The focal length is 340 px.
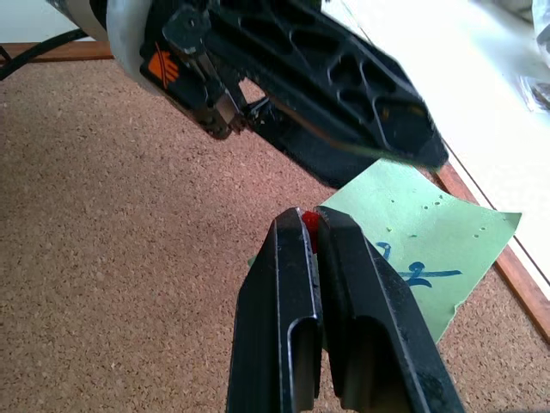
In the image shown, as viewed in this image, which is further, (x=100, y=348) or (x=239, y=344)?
(x=100, y=348)

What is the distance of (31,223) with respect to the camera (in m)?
0.17

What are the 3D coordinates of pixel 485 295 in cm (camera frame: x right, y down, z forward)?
(12.7, 5.2, 19.6)

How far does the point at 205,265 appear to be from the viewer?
0.571 ft

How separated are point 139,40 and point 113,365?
0.423ft

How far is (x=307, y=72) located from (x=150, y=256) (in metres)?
0.12

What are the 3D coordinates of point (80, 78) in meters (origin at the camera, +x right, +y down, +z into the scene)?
(-0.129, -0.086, 0.225)

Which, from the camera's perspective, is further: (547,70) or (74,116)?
(547,70)

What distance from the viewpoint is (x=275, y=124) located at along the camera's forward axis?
0.12 meters

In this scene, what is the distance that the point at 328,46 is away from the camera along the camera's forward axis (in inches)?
3.44

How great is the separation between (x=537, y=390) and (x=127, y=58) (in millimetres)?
244

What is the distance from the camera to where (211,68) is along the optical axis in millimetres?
105

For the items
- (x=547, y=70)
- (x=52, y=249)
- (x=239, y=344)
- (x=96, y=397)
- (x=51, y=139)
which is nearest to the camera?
(x=239, y=344)

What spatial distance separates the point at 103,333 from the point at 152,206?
6.9 cm

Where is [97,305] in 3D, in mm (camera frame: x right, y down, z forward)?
(-79, 45, 153)

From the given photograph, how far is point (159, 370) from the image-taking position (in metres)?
0.14

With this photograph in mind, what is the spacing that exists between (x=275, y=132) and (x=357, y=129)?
41 mm

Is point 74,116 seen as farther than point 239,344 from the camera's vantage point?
Yes

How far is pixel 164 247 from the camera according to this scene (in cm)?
17.5

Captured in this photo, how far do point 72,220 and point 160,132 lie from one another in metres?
0.08

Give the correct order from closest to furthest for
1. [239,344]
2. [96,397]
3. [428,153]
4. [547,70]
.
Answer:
1. [239,344]
2. [428,153]
3. [96,397]
4. [547,70]

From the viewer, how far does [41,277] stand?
0.16 m

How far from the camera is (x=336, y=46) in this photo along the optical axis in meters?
0.09
